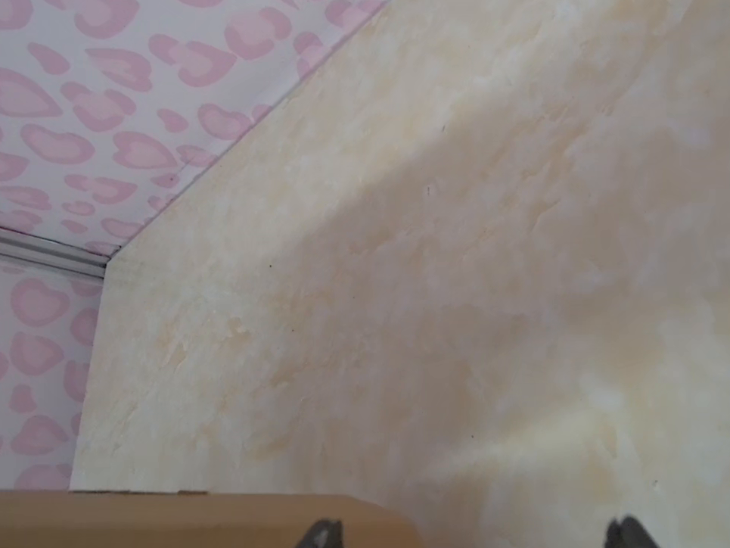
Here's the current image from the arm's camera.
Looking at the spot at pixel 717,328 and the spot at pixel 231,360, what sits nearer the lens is the spot at pixel 717,328.
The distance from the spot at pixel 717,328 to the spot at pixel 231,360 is 43.7 centimeters.
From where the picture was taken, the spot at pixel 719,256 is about 21.4 centimeters away.
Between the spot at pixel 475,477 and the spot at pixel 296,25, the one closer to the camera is the spot at pixel 475,477.
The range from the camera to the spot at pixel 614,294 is 25.1 centimeters.
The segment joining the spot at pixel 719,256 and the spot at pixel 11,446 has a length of 90.1 centimeters.
